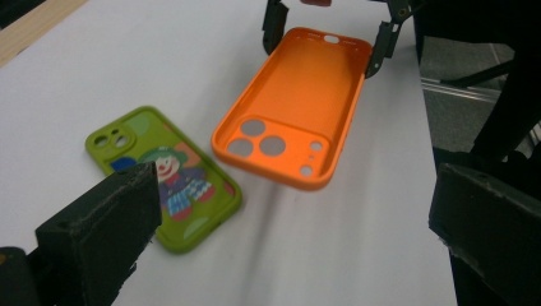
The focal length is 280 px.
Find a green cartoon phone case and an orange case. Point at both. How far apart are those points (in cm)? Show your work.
Green cartoon phone case: pixel (139, 138), depth: about 26.3 cm
Orange case: pixel (278, 137), depth: about 18.4 cm
Gap across the image: about 13.0 cm
Depth gap = 26.3 - 18.4 = 7.9 cm
Total distance = sqrt(gap across the image^2 + depth gap^2) = sqrt(13.0^2 + 7.9^2) = 15.2 cm
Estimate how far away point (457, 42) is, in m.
1.664
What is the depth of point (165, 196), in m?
0.229
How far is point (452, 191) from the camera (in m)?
0.079
